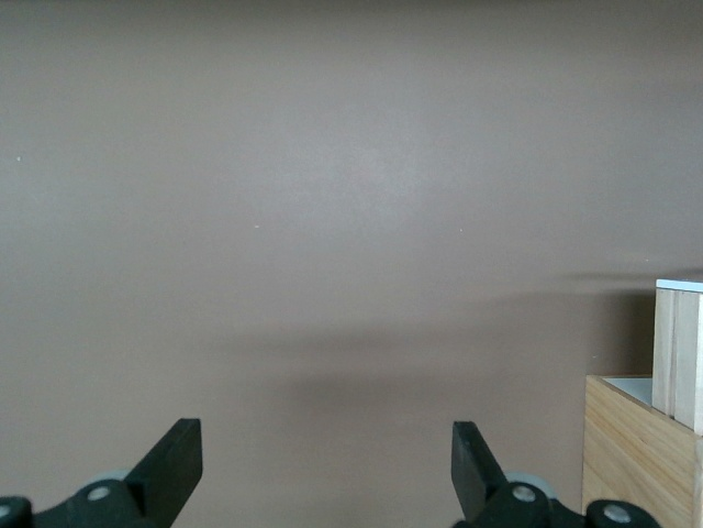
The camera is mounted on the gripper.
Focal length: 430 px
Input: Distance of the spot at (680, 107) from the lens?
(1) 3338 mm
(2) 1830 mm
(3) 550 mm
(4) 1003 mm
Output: 3
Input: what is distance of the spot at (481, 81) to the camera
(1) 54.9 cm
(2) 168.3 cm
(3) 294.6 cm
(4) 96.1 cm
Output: 1
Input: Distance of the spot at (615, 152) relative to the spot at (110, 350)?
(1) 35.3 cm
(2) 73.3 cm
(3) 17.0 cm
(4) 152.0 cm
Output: 2
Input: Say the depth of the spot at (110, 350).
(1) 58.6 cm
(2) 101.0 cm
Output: 1
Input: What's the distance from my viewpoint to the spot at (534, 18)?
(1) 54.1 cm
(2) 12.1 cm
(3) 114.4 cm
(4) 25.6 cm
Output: 1
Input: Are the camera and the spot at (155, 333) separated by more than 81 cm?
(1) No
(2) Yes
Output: 1
